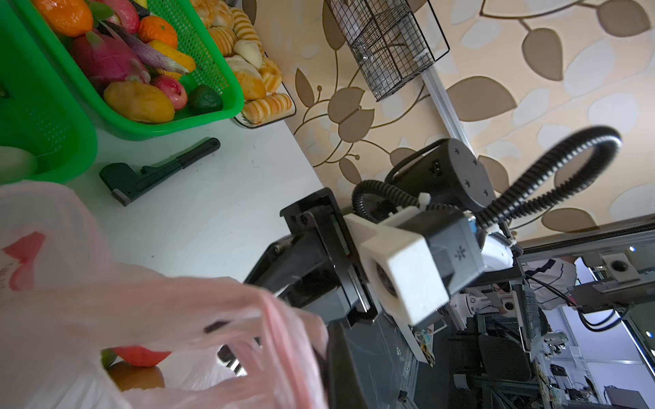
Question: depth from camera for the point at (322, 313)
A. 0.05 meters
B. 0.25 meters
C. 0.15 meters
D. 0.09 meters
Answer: C

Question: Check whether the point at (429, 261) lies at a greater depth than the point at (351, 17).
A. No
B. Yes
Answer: A

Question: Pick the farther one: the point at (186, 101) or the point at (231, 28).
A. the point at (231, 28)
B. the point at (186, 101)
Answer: A

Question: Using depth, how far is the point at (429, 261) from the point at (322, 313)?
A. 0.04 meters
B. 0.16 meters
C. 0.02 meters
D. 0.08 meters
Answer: D

